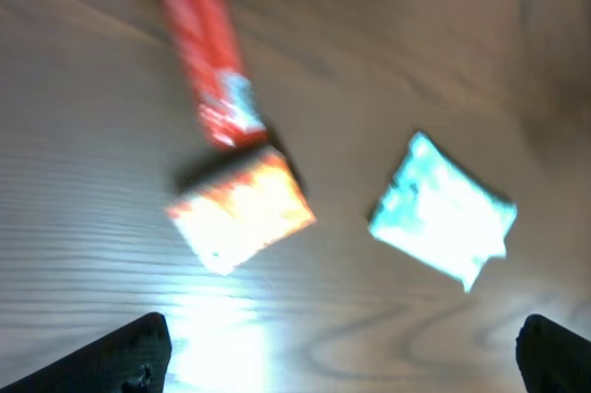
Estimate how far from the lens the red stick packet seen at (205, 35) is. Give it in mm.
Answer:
The distance from the camera to the red stick packet seen at (205, 35) is 213 millimetres.
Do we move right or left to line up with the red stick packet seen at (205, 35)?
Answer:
Compared with the jaws, the red stick packet seen at (205, 35) is off to the left.
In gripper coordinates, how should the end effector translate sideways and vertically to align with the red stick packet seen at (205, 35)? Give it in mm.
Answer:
To center the red stick packet seen at (205, 35) on the tool axis, the gripper moves 78 millimetres to the left and 66 millimetres up.
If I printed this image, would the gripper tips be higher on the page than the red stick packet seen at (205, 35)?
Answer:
No.
